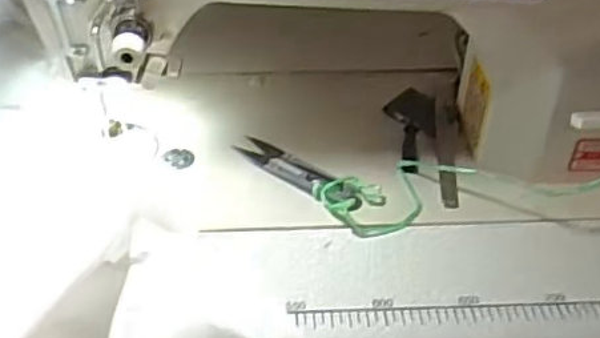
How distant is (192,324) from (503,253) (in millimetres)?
191

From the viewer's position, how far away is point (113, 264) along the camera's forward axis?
41.4 cm

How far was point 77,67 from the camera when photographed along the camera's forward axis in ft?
1.500

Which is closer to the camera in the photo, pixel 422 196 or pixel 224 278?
pixel 224 278

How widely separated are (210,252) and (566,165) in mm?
236

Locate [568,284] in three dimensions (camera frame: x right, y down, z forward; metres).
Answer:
(0.156, 0.067, 0.432)

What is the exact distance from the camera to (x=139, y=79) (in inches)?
18.34

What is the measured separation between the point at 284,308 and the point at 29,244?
0.142 m

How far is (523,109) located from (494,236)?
0.082 metres

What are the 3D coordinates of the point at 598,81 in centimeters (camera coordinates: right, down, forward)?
(17.8, -5.2, 44.4)

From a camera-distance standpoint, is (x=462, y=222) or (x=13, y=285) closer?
(x=13, y=285)

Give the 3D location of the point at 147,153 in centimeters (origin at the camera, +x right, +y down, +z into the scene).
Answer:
(-10.6, -1.1, 51.2)

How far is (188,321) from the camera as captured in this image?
15.85 inches

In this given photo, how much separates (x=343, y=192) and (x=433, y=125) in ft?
0.316

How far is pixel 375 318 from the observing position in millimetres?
413

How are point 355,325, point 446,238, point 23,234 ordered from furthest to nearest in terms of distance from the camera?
point 446,238, point 355,325, point 23,234

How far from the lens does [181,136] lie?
526 millimetres

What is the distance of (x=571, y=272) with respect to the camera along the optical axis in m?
0.440

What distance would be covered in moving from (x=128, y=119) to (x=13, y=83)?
82 mm

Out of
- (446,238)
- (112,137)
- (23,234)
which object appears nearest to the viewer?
(23,234)

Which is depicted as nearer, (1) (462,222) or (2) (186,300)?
(2) (186,300)

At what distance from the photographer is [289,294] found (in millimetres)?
423

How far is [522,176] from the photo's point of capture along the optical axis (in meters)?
0.494
